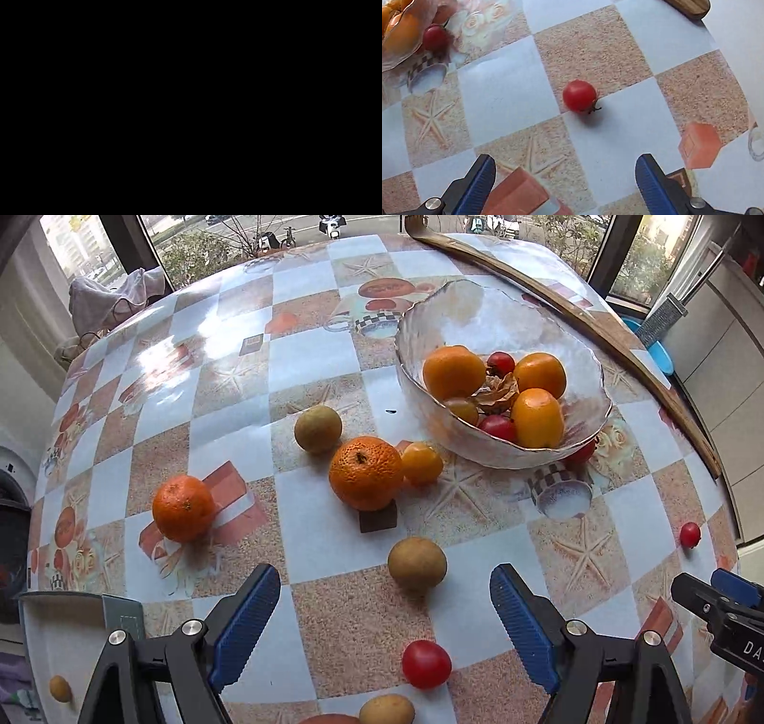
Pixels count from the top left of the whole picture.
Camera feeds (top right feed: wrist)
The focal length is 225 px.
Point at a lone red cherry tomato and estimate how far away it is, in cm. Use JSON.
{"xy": [580, 96], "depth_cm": 12.8}
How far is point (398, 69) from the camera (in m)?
0.17
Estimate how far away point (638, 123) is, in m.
0.14
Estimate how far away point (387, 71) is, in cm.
17.4
